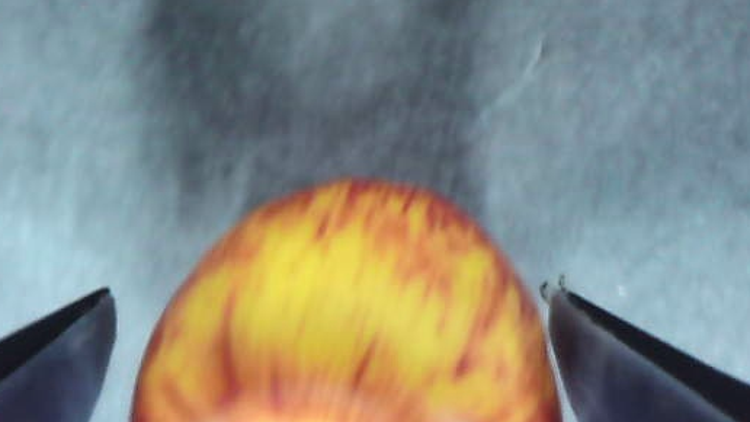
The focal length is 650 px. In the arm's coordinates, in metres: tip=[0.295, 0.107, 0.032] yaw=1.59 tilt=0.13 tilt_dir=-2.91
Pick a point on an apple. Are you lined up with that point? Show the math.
Apple: at (343, 355)
Where the gripper would land: (339, 305)
Offset right in the image: about 0.001 m
Offset up in the image: about 0.011 m (as if seen from straight overhead; perspective puts the point's pixel below the landing spot)
Image right, in the arm's axes = (cos(yaw), sin(yaw)) = (cos(1.59), sin(1.59)) = (-0.019, 1.000)
Image up, in the arm's axes = (-sin(yaw), cos(yaw)) = (-1.000, -0.019)
Move = offset right * image right + offset up * image up = 0.001 * (-0.019, 1.000) + 0.011 * (-1.000, -0.019) = (-0.011, 0.001) m
Goal = tip + move = (0.295, 0.107) + (-0.011, 0.001) = (0.284, 0.108) m
Distance to move = sqrt((-0.011)^2 + 0.001^2) = 0.011 m
Lined up (within 0.02 m)? 0.011 < 0.02, so yes
